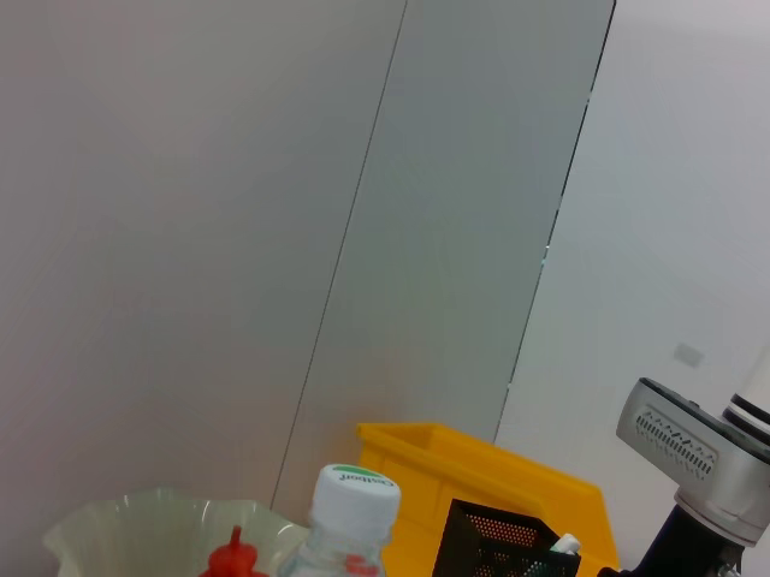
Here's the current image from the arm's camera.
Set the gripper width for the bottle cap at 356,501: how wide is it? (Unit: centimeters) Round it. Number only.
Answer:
3
